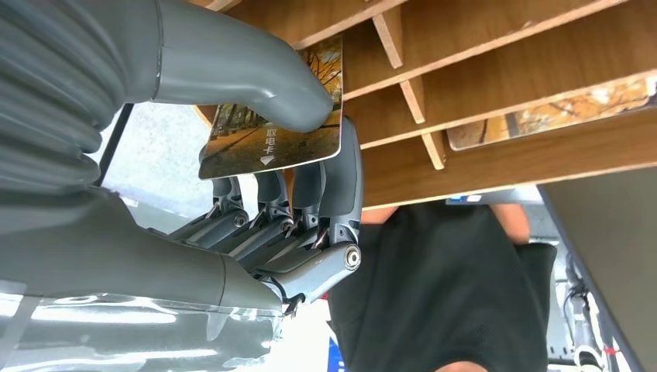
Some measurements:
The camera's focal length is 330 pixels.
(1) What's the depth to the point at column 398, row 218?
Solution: 679 mm
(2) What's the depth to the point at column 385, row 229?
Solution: 696 mm
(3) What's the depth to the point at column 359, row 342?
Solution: 639 mm
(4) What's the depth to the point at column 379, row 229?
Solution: 701 mm
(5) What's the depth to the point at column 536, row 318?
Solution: 611 mm
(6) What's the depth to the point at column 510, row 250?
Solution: 643 mm
